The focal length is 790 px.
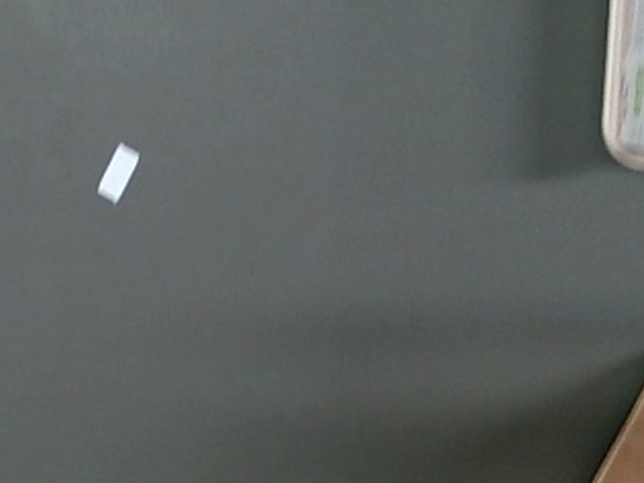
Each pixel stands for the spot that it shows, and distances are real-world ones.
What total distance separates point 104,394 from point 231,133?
9.00 inches

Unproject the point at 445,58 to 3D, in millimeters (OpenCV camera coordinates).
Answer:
(86, -129, 606)

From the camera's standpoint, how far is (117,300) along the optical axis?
0.603 metres

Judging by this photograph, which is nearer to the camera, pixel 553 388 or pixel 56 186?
pixel 56 186

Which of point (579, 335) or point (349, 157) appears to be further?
point (579, 335)

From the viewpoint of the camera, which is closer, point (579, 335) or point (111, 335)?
point (111, 335)

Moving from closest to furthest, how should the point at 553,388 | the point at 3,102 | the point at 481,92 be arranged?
1. the point at 3,102
2. the point at 481,92
3. the point at 553,388

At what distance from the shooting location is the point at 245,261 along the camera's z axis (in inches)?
24.03

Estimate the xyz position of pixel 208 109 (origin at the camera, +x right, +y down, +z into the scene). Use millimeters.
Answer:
(-84, -96, 590)

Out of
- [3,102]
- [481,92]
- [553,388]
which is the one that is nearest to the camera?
[3,102]

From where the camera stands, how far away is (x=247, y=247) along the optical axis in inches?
23.97

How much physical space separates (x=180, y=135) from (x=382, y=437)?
0.949ft

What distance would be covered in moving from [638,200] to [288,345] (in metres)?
0.285

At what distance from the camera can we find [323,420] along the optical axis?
0.638 metres

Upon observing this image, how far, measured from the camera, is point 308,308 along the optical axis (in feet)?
2.041

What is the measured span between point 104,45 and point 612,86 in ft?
1.208

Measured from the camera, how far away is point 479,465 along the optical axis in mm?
659

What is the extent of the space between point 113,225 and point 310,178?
0.153 metres

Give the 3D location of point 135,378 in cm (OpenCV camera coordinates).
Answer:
(-14.9, 10.9, 61.5)

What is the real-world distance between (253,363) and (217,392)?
0.125 feet

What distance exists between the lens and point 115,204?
59.2cm

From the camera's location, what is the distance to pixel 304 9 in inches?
23.15

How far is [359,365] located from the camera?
634 mm
